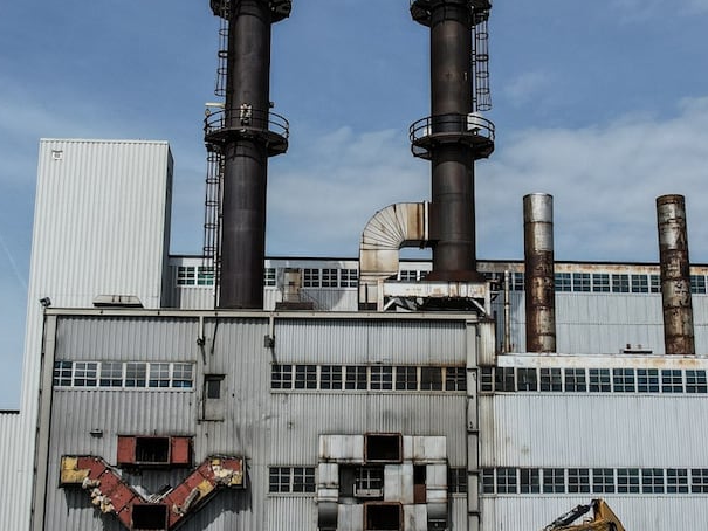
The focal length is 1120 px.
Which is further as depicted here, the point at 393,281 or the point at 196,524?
the point at 393,281

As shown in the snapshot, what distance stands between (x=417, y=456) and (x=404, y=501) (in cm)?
154

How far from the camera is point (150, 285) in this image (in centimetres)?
4762

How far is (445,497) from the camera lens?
1467 inches

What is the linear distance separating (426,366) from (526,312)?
40.1ft

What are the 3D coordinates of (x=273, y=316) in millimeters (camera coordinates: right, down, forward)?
(-2747, 1754, 38696)

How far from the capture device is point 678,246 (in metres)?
49.7

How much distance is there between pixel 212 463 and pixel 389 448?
5.88m

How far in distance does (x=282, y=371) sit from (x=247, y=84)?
46.6 ft

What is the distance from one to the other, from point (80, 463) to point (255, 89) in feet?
58.0

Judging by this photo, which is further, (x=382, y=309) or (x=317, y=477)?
(x=382, y=309)

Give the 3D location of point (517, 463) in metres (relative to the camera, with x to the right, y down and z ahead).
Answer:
(5.72, 6.90, 38.73)

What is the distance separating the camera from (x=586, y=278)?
2187 inches

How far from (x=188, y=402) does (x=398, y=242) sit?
13763 mm

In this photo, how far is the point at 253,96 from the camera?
46757 mm

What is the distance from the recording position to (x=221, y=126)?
47143 mm

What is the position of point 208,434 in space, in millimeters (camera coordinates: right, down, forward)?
(-4809, 5642, 37574)

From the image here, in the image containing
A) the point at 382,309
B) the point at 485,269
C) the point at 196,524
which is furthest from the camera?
the point at 485,269

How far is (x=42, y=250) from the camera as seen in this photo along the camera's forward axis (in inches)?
1872

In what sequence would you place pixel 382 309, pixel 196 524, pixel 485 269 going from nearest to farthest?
pixel 196 524 → pixel 382 309 → pixel 485 269

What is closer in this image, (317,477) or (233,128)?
(317,477)

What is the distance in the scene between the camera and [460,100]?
157 feet

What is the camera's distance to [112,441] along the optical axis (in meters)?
37.5
